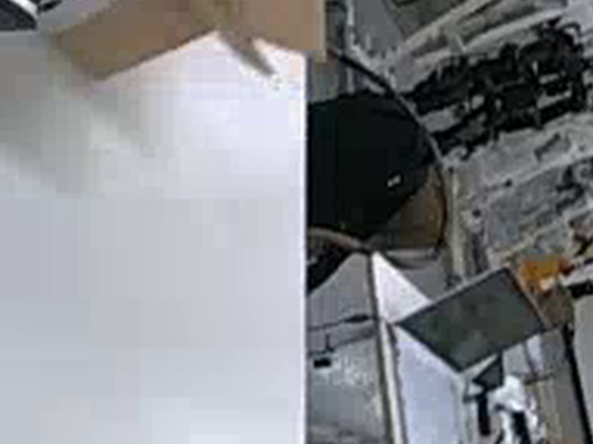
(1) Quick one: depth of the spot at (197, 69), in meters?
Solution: The distance between the lens and the spot at (197, 69) is 0.605m.
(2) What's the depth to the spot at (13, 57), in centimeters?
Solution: Measured from the camera, the spot at (13, 57) is 39.3cm away.
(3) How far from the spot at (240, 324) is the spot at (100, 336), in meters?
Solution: As the crow flies, the spot at (100, 336) to the spot at (240, 324) is 0.161m.
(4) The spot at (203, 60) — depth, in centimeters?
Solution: The estimated depth of the spot at (203, 60) from the camera is 61.8cm.
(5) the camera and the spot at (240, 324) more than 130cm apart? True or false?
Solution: false
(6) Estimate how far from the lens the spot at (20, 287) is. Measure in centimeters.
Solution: From the viewpoint of this photo, the spot at (20, 287) is 34.6cm away.
